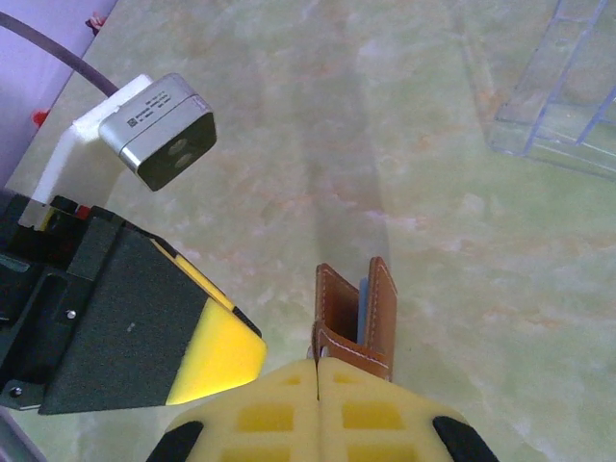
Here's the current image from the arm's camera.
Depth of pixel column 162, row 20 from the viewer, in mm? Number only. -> 486
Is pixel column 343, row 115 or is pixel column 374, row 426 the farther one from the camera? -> pixel column 343, row 115
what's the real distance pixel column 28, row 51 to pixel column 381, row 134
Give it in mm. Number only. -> 552
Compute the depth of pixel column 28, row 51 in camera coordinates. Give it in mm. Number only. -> 526
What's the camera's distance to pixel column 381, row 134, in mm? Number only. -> 267
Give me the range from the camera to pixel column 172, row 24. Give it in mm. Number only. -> 469
